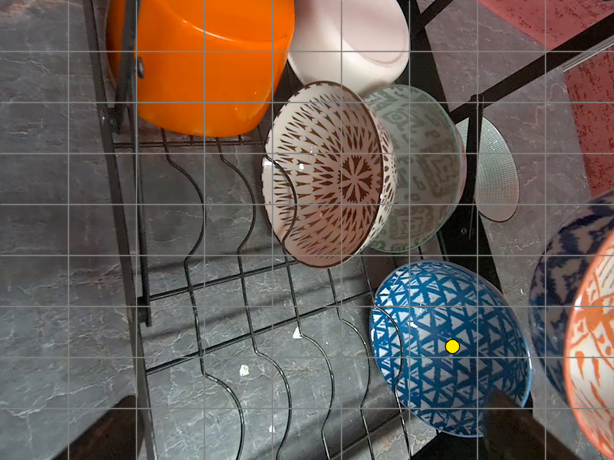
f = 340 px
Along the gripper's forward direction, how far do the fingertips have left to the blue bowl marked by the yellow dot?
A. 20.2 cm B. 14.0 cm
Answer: B.
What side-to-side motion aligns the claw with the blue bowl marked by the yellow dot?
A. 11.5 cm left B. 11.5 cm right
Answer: B.
